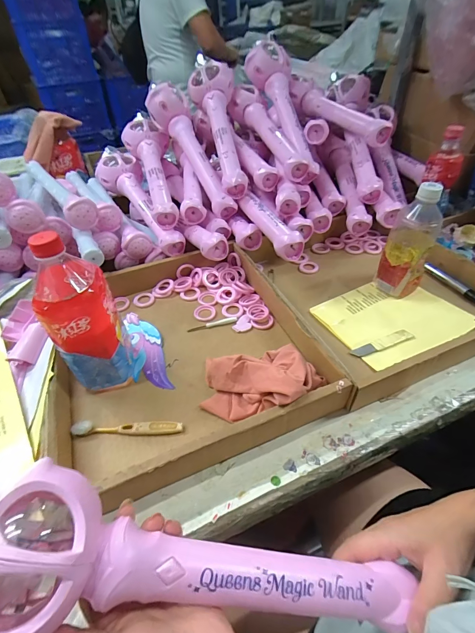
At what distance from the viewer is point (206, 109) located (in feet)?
2.243

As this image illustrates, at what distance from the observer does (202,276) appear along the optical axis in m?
0.603

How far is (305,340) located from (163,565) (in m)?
0.312

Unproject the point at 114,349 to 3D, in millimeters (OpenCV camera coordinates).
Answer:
(-159, 43, 417)

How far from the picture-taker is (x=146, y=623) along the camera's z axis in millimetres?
206

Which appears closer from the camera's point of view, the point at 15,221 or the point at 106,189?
the point at 15,221

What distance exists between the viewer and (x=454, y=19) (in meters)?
0.562

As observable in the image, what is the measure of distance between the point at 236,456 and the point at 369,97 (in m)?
0.865

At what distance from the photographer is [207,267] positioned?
2.066ft

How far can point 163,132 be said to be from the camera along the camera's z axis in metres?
0.711

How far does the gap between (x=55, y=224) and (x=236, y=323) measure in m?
0.364

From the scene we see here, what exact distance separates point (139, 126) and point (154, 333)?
19.63 inches

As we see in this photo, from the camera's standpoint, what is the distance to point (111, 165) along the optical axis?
707mm

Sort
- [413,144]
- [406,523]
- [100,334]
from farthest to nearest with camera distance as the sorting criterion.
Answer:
[413,144], [100,334], [406,523]

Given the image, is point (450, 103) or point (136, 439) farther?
point (450, 103)

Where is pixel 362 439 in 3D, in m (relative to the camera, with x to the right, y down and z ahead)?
(0.154, 0.151, 0.396)

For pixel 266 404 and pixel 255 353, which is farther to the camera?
pixel 255 353

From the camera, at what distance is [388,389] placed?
436 mm

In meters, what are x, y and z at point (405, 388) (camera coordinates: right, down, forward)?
(0.230, 0.098, 0.442)

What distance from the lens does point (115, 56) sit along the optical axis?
5.423ft

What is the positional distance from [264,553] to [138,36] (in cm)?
167.8

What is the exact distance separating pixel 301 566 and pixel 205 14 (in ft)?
5.053

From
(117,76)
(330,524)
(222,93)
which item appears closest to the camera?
(330,524)
